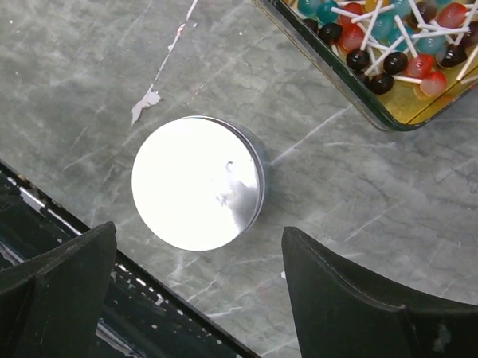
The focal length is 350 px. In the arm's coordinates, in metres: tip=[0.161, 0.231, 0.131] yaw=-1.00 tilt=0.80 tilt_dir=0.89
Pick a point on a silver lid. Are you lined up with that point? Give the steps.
Silver lid: at (197, 179)
Going straight down, the gripper lands at: (230, 210)
Gap right in the picture ~ -0.021 m
Gap up in the picture ~ 0.018 m
Picture right, in the arm's axes = (cos(yaw), sin(yaw)) = (cos(-1.00), sin(-1.00)) = (0.540, -0.841)
Picture up, in the arm's axes = (-sin(yaw), cos(yaw)) = (0.841, 0.540)
Move = gap right * picture right + gap up * picture up = -0.021 * (0.540, -0.841) + 0.018 * (0.841, 0.540) = (0.004, 0.027) m
Target = tip + move = (0.161, 0.231) + (0.004, 0.027) = (0.165, 0.258) m
Length of the move = sqrt(0.004**2 + 0.027**2) = 0.027 m
Lined up (within 0.02 m)? 0.027 >= 0.02, so no
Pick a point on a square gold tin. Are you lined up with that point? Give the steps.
Square gold tin: at (409, 105)
Going straight down, the gripper lands at: (230, 210)
Gap right in the picture ~ 0.103 m
Gap up in the picture ~ 0.064 m
Picture right, in the arm's axes = (cos(yaw), sin(yaw)) = (cos(-1.00), sin(-1.00)) = (0.540, -0.841)
Picture up, in the arm's axes = (-sin(yaw), cos(yaw)) = (0.841, 0.540)
Move = gap right * picture right + gap up * picture up = 0.103 * (0.540, -0.841) + 0.064 * (0.841, 0.540) = (0.109, -0.052) m
Target = tip + move = (0.161, 0.231) + (0.109, -0.052) = (0.270, 0.179) m
Length of the move = sqrt(0.109**2 + (-0.052)**2) = 0.121 m
Lined up (within 0.02 m)? 0.121 >= 0.02, so no
